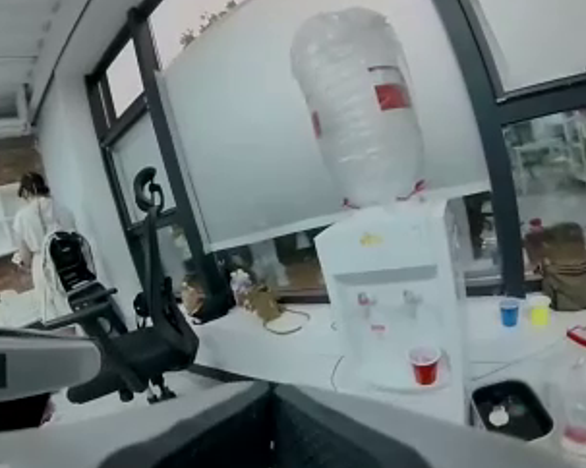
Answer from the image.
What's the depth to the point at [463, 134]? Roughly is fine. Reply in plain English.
It's 99 cm away.
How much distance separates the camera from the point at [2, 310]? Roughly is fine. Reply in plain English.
It's 200 cm away.
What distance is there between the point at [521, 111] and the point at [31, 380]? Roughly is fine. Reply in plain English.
roughly 127 cm
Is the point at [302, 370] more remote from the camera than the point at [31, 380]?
yes
